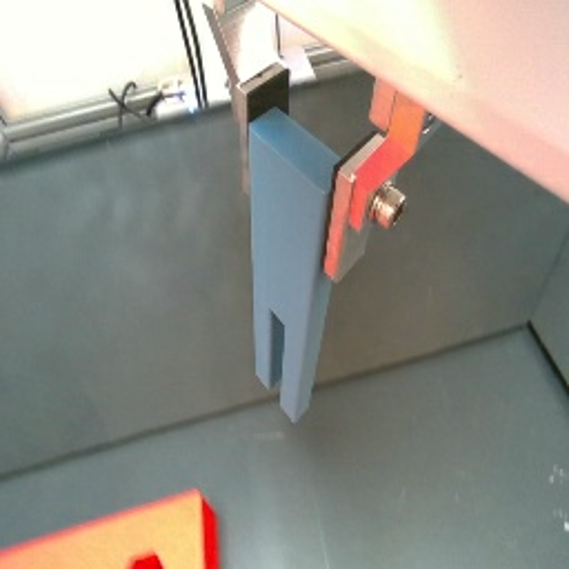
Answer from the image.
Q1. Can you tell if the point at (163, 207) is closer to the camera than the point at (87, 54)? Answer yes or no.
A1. Yes

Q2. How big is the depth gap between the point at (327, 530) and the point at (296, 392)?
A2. 8.4 centimetres

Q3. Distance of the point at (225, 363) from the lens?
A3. 33.8 centimetres

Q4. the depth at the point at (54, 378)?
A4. 32.7 centimetres

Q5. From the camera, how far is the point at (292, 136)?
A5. 12.8 centimetres

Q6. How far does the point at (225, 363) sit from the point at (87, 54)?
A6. 63.7 centimetres

